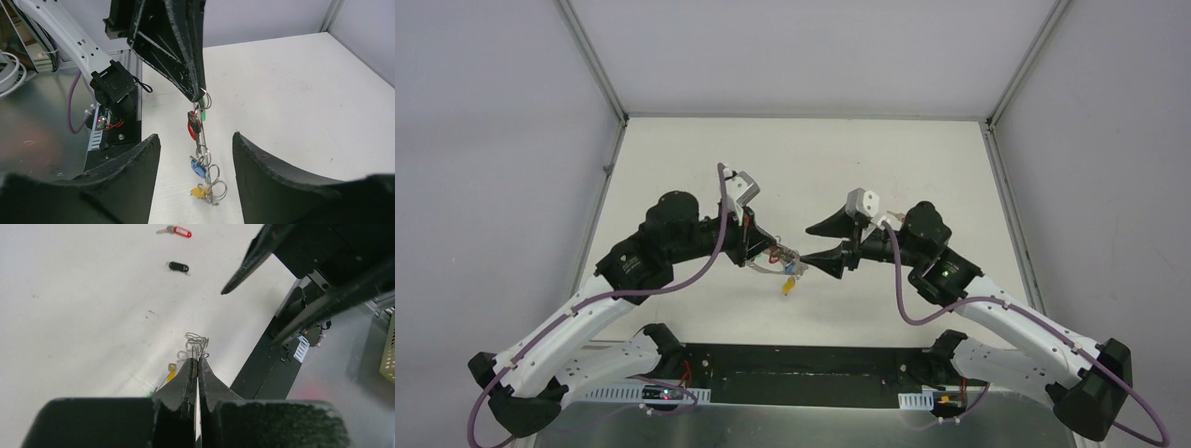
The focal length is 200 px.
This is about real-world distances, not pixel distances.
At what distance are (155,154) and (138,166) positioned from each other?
0.116ft

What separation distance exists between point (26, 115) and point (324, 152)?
770 mm

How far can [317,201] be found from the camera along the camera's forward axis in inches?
1.83

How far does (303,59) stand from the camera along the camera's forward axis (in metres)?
0.657

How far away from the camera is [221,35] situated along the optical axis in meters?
0.762

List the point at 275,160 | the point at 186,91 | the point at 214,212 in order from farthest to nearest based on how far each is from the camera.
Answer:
1. the point at 214,212
2. the point at 186,91
3. the point at 275,160

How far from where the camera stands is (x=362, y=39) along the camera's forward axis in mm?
637

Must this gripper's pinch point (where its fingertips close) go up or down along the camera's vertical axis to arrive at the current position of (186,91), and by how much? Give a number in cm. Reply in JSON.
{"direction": "up", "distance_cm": 3.9}

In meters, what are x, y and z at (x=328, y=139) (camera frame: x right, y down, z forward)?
(0.303, 0.060, 0.462)

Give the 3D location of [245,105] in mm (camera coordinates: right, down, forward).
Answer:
(129, -20, 539)

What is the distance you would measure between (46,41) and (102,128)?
0.389 meters

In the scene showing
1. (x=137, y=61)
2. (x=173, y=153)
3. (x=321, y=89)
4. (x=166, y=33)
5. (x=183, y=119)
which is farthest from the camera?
(x=137, y=61)

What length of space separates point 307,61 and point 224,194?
20.29 inches

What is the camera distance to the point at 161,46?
180 mm

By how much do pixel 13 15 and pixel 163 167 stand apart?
629 millimetres

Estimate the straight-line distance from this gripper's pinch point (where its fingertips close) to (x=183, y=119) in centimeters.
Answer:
37.2

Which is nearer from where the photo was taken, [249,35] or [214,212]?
[214,212]

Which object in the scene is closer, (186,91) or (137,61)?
(186,91)

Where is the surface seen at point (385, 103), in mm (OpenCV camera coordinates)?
(495, -27, 525)

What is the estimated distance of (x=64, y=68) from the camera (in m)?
0.687

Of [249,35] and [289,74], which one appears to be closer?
[289,74]

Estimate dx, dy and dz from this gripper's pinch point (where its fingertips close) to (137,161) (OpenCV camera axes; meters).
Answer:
(-0.026, 0.004, -0.057)

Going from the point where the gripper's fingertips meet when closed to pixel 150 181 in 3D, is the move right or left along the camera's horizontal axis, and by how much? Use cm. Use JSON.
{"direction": "left", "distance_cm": 2.6}

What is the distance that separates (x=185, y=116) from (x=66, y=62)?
19.62 inches

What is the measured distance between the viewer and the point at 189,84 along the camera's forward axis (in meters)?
0.190

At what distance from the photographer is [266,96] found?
21.96 inches

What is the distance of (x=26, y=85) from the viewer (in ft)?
2.080
